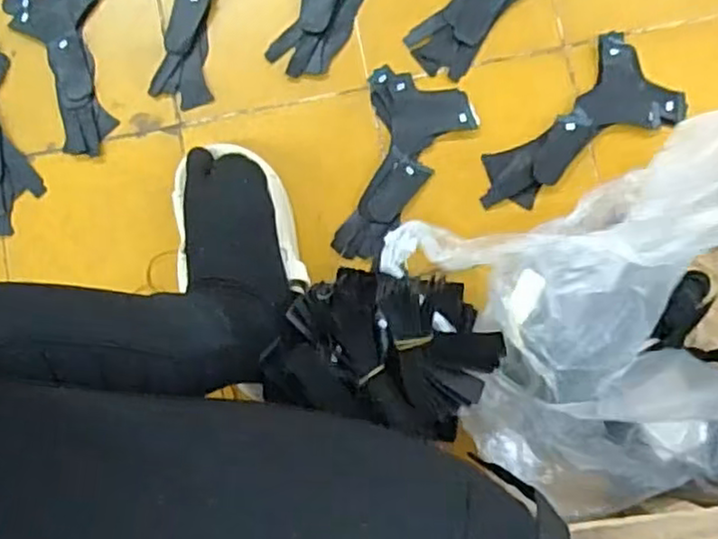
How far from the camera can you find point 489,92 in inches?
27.18

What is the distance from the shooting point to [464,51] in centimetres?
69.5

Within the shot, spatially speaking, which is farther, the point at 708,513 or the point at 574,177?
the point at 574,177

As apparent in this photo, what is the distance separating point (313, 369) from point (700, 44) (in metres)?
0.500

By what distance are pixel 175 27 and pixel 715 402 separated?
1.954ft

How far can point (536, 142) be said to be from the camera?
67.9 cm

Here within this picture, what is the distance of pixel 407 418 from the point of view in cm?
56.8

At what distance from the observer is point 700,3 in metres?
0.714

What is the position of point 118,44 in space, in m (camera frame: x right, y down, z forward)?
(-0.242, -0.227, 0.677)

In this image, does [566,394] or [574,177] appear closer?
[566,394]

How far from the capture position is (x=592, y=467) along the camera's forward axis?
552 millimetres

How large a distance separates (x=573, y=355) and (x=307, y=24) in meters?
0.405

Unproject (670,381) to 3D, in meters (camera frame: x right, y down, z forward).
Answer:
(0.259, 0.094, 0.602)

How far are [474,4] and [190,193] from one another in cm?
34.0

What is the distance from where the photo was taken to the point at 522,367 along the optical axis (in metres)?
0.592

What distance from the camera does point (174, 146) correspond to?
0.670 m

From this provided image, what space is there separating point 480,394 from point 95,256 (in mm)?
388

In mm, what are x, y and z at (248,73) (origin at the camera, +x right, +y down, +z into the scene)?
(-111, -196, 683)

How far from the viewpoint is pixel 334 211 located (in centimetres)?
68.4

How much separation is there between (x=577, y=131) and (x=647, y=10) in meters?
0.151
